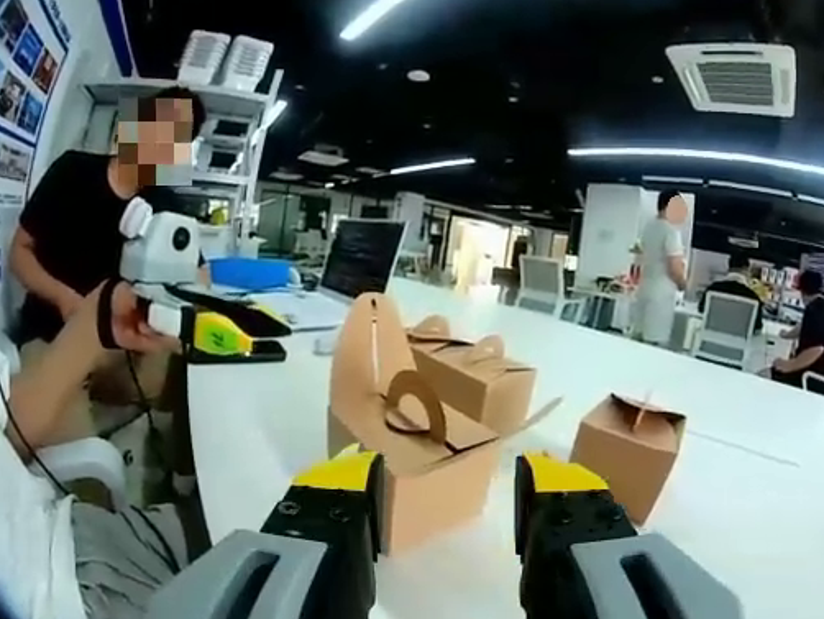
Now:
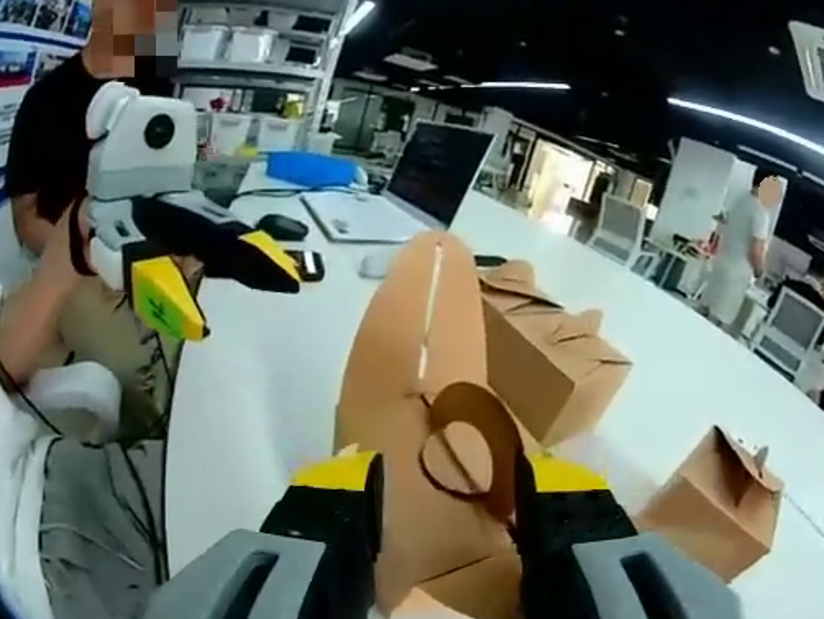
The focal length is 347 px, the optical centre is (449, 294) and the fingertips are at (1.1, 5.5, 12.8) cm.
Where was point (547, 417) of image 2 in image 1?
[476, 410]
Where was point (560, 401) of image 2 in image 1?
[481, 398]
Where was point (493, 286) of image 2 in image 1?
[419, 337]
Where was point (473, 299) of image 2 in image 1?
[403, 330]
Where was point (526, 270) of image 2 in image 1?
[442, 322]
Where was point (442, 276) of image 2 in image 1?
[379, 324]
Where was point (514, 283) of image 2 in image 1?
[435, 333]
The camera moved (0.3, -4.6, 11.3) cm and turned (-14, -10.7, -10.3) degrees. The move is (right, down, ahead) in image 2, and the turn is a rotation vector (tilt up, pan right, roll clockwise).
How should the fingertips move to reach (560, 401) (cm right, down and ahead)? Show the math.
Match in image 1: (481, 398)
Lens distortion: small
Corrected for the turn = (481, 398) rotated by (14, 10.7, 10.3) degrees = (534, 322)
Shift in y = 322 − 401 = -79 px
Pixels from centre = 322 − 294 = 28 px
Depth = (focal length × move down − pixels from centre × move ahead) / shift = (347 × (-4.6) − 28 × 11.3) / (-79) = (-1596.2 − 316.4) / (-79) = -1912.6 / (-79) = 24.2 cm
Right of the camera ≈ 8.4 cm
Down from the camera ≈ 8.1 cm
From the fingertips = (right, down, depth) − fingertips = (8.4, 8.1, 24.2) − (1.1, 5.5, 12.8) = (7.3, 2.6, 11.4) cm
Between the fingers? no
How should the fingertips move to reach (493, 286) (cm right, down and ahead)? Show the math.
Match in image 1: (419, 337)
Lens distortion: small
Corrected for the turn = (419, 337) rotated by (14, 10.7, 10.3) degrees = (484, 252)
Shift in y = 252 − 286 = -34 px
Pixels from centre = 252 − 294 = -42 px
Depth = (focal length × move down − pixels from centre × move ahead) / shift = (347 × (-4.6) − (-42) × 11.3) / (-34) = (-1596.2 − (-474.6)) / (-34) = -1121.6 / (-34) = 33.0 cm
Right of the camera = (x − centre x) × depth / focal length = (493 − 449) × 33.0 / 347 = 4.2 cm
Down from the camera = (y − centre y) × depth / focal length = (286 − 294) × 33.0 / 347 = -0.8 cm
From the fingertips = (right, down, depth) − fingertips = (4.2, -0.8, 33.0) − (1.1, 5.5, 12.8) = (3.1, -6.3, 20.2) cm
Between the fingers? no
